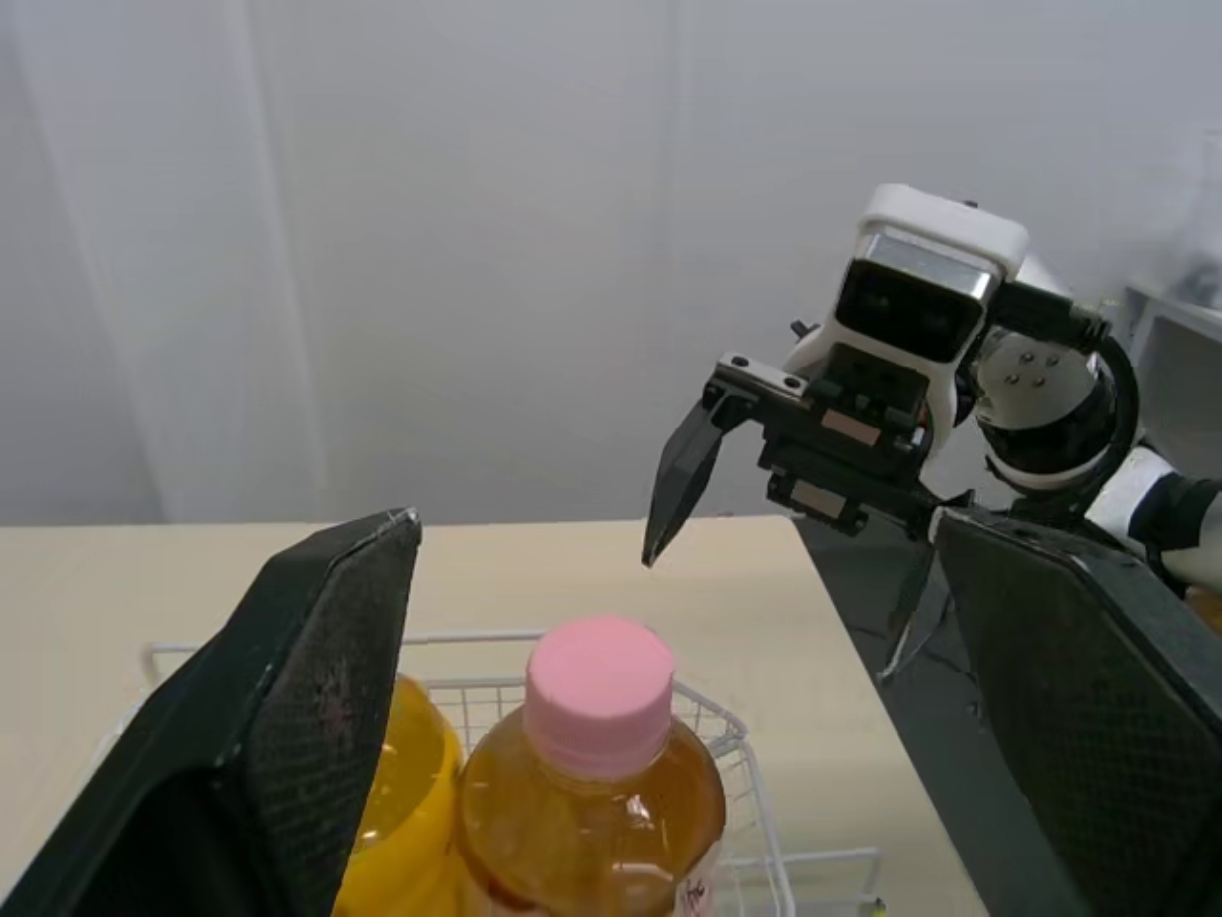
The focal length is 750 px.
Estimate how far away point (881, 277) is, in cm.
20.9
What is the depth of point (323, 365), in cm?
99.7
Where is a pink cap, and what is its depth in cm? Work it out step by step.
Location: (596, 675)
Opposite edges: (592, 781), (603, 615)
Apparent size = sqrt((603 - 592)**2 + (781 - 615)**2) = 166 px
True size ~ 3.5 cm
Depth = focal length * true size / apparent size = 750 * 3.5 / 166 = 15.8 cm
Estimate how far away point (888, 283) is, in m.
0.21
